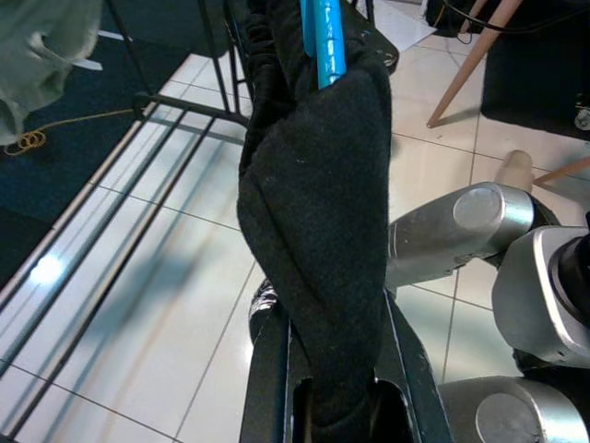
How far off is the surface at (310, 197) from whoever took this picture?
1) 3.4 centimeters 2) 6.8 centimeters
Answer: 2
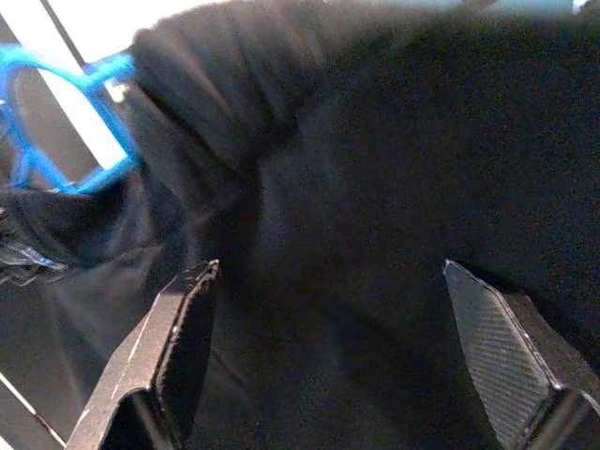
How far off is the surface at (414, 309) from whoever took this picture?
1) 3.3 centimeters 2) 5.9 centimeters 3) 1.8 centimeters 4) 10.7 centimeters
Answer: 4
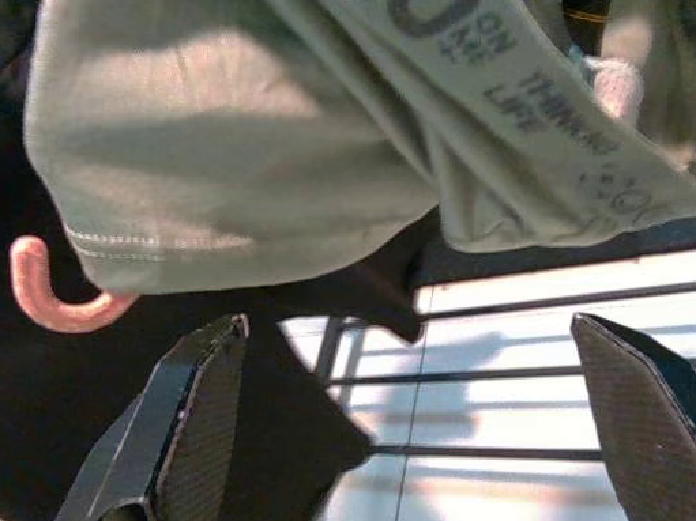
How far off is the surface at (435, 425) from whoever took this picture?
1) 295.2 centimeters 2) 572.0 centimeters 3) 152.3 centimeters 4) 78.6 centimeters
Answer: 4
